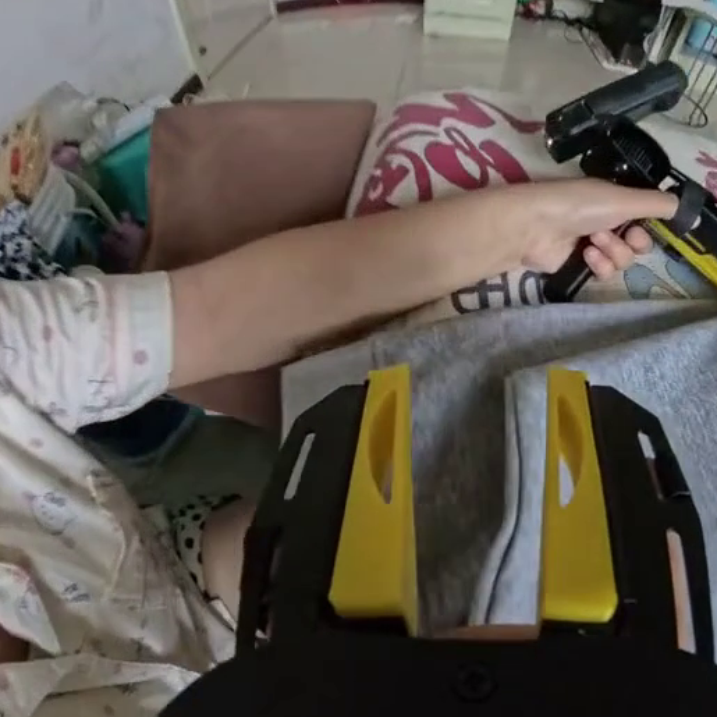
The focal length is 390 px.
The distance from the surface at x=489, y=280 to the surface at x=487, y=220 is 5.4 cm.
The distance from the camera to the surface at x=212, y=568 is 52.7 cm.
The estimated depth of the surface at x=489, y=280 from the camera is 29.7 cm.
